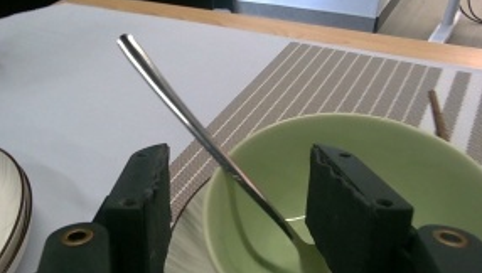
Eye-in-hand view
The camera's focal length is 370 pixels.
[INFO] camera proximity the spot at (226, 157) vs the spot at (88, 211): The spot at (226, 157).
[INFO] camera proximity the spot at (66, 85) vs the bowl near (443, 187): The bowl near (443, 187).
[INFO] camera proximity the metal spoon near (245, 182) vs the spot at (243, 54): The metal spoon near (245, 182).
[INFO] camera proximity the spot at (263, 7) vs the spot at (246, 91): The spot at (246, 91).
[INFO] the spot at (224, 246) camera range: 6.4 in.
